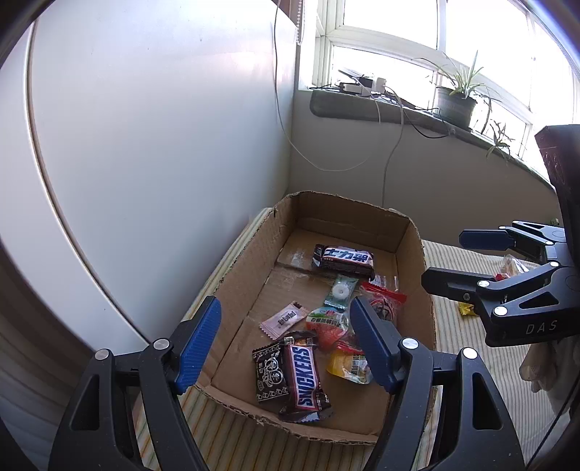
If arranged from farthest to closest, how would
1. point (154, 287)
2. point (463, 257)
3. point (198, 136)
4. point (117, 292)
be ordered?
point (463, 257) > point (198, 136) > point (154, 287) > point (117, 292)

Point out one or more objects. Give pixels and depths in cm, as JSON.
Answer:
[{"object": "black wrapper", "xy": [268, 370], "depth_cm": 15.3}]

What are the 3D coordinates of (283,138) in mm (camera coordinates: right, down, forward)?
(-6, -261, 530)

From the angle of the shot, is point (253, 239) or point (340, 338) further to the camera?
point (253, 239)

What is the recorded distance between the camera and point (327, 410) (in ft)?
0.436

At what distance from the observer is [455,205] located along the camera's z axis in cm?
57.7

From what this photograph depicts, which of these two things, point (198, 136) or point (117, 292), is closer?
point (117, 292)

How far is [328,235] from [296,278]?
0.094 m

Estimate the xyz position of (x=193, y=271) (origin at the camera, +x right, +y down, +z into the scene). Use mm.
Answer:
(-110, 36, 247)

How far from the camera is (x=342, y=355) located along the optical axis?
0.543 ft

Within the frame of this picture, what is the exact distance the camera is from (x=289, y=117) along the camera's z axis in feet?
1.746

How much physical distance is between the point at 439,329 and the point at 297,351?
0.175 meters

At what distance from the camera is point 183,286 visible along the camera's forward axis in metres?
0.231

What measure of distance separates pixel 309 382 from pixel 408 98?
1.479 metres

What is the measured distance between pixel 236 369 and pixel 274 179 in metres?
0.449

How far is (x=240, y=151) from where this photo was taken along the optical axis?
31.6 cm

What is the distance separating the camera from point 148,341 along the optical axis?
0.171 m

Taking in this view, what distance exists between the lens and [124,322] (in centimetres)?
13.6
